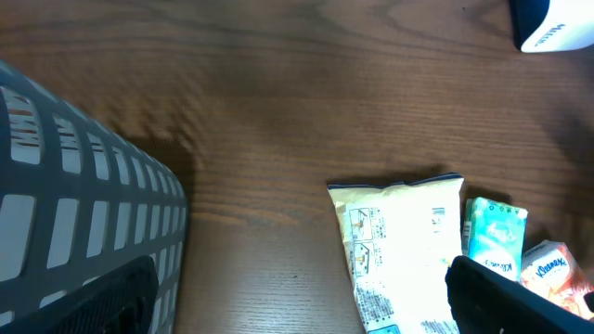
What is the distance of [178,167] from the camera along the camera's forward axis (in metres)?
0.33

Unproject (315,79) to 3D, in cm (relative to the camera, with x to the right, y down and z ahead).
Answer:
(1.8, -10.2, 34.6)

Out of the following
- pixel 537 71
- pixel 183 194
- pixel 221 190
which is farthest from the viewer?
pixel 537 71

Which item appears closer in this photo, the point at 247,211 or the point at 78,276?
the point at 78,276

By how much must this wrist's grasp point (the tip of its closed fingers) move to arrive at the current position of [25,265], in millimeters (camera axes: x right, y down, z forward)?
(-97, 1, 12)

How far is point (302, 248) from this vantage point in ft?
1.05

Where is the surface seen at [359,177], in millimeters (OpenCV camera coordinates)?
(66, 11, 330)

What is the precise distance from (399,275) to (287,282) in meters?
0.11

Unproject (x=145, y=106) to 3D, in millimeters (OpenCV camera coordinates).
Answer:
(-175, -70, 340)

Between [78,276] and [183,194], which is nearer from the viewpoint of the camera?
[78,276]

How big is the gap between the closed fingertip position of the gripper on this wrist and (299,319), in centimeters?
24.7

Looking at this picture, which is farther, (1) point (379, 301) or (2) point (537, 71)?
(2) point (537, 71)

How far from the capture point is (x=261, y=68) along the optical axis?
34.8 centimetres

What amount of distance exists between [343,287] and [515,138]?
0.26m

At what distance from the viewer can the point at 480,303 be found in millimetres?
72

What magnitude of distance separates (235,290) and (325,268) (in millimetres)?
97

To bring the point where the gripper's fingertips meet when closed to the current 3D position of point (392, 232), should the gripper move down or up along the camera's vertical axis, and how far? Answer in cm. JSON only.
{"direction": "down", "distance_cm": 2.7}

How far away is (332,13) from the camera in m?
0.36

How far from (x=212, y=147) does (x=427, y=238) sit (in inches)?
9.49

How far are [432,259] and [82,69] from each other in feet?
1.43

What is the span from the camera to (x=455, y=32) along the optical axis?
14.00 inches

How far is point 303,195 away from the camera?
32.7cm

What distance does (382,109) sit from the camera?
34.2cm

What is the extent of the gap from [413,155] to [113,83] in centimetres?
35.1

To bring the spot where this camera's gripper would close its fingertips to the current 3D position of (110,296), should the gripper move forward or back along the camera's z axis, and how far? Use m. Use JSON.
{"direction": "back", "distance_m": 0.018}

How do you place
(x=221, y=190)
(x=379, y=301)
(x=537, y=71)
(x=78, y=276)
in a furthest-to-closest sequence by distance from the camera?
(x=537, y=71)
(x=221, y=190)
(x=379, y=301)
(x=78, y=276)

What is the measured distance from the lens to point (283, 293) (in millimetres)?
313
